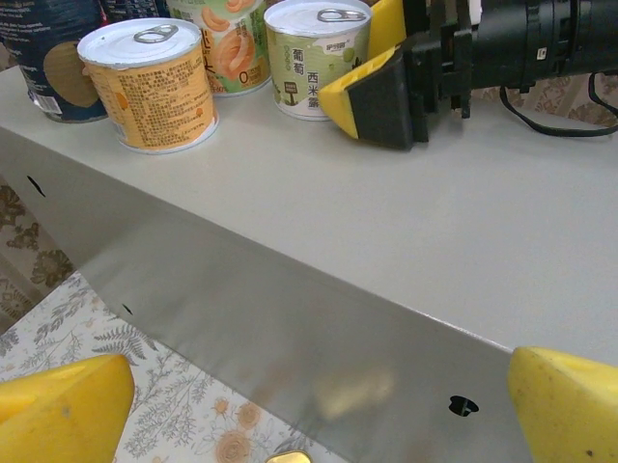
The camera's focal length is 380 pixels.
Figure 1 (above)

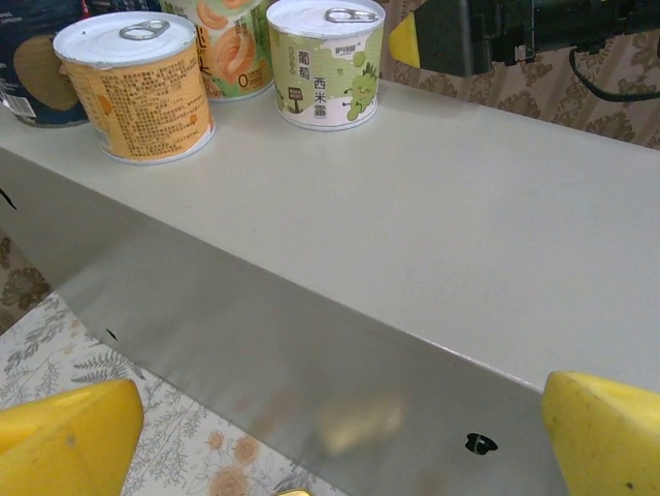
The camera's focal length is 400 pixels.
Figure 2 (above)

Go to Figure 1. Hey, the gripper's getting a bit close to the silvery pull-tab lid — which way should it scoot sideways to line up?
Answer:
Left
